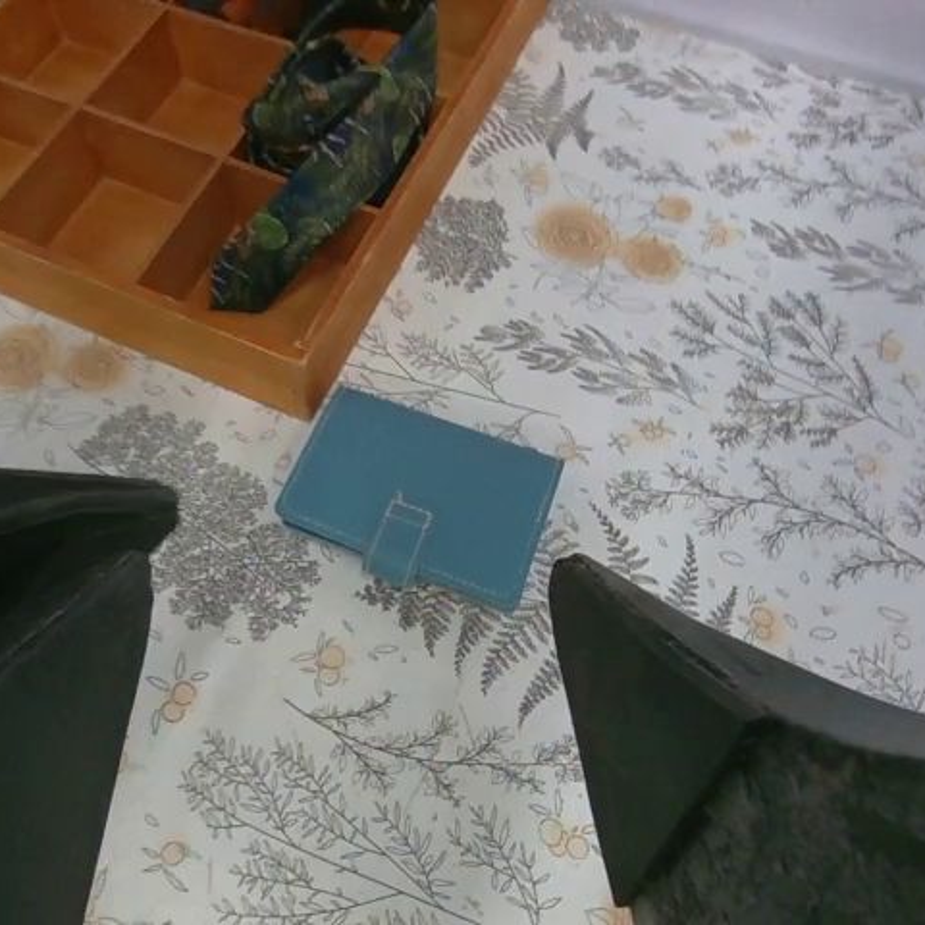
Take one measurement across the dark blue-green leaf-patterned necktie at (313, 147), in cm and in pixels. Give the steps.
Actual size ~ 7.1 cm
Edge pixels: (252, 104), (383, 196)
Size in pixels = sqrt((383 - 252)**2 + (196 - 104)**2) = 160 px
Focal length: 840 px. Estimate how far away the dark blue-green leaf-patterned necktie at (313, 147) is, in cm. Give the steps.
Depth = focal length * actual size / size in pixels = 840 * 7.1 / 160 = 37.3 cm
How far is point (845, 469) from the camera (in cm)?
37.0
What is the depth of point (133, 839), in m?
0.308
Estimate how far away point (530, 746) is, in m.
0.321
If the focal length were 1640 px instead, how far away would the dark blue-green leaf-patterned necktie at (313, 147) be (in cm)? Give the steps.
Depth = focal length * actual size / size in pixels = 1640 * 7.1 / 160 = 72.8 cm
